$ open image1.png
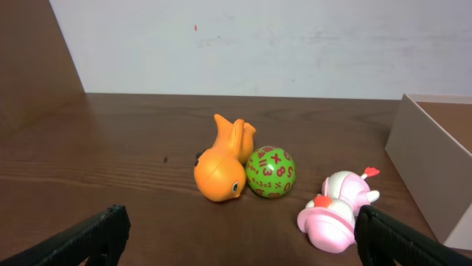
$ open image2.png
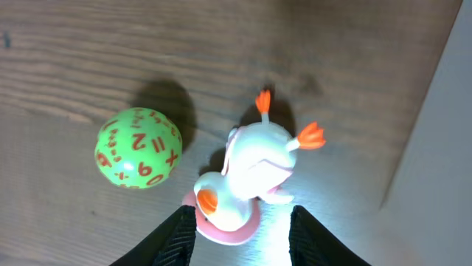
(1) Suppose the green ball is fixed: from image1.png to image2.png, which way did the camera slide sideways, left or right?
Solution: right
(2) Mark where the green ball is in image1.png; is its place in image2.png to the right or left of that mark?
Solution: left
